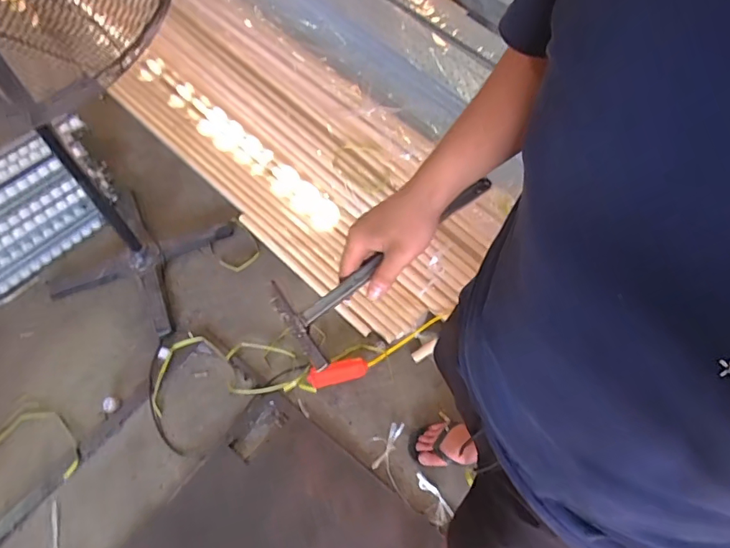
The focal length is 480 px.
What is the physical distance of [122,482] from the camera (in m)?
1.227

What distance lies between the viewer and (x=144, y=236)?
1.503m

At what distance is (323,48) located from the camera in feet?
5.687

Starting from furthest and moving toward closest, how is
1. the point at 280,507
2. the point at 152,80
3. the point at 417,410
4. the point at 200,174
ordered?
the point at 152,80 → the point at 200,174 → the point at 417,410 → the point at 280,507

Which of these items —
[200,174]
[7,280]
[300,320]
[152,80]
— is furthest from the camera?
[152,80]

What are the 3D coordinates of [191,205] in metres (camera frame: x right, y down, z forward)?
(-0.602, -0.239, 1.670)

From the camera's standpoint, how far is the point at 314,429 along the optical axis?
1.297m

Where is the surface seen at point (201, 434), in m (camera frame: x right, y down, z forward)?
(-0.440, 0.433, 1.291)

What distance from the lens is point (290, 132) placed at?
1652 mm

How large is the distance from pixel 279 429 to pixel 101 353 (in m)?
0.565

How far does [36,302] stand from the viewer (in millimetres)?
1501

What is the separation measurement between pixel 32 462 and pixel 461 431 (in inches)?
45.03

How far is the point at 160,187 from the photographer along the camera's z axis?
1.682m

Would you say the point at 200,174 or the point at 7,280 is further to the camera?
the point at 200,174

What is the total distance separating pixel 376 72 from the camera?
167.3 cm

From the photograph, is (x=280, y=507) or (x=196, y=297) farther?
(x=196, y=297)

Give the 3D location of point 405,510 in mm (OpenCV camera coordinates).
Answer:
(104, 605, 1230)

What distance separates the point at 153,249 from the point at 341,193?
24.51 inches

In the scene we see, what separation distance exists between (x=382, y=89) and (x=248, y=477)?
1.260m

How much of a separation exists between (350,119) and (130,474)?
1.205 metres

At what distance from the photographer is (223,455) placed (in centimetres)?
126.1

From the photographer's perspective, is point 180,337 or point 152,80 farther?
point 152,80

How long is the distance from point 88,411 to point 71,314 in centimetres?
33.0
